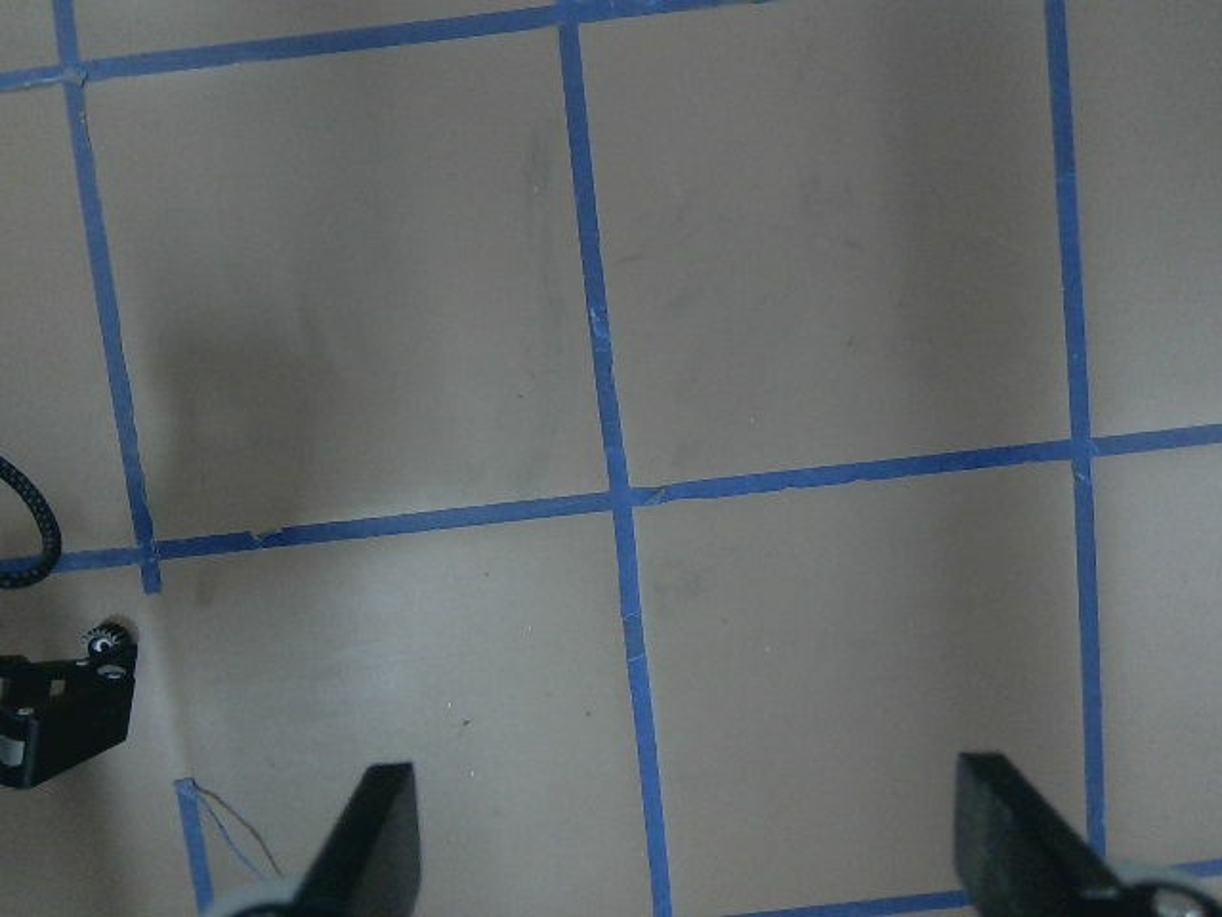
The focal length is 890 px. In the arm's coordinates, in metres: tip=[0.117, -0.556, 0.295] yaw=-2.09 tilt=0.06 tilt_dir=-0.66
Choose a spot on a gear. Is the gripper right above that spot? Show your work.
Gear: pixel (107, 635)
Going straight down, the gripper lands at: (635, 543)
Error right in the image ~ -0.271 m
Error up in the image ~ -0.040 m
Image right, in the arm's axes = (cos(yaw), sin(yaw)) = (cos(-2.09), sin(-2.09)) = (-0.496, -0.868)
Image up, in the arm's axes = (-sin(yaw), cos(yaw)) = (0.868, -0.496)
Move = error right * image right + error up * image up = -0.271 * (-0.496, -0.868) + (-0.040) * (0.868, -0.496) = (0.100, 0.255) m
Goal = tip + move = (0.117, -0.556) + (0.100, 0.255) = (0.217, -0.301) m
Length of the move = sqrt(0.100**2 + 0.255**2) = 0.274 m
Lined up (within 0.02 m)? 0.274 >= 0.02, so no
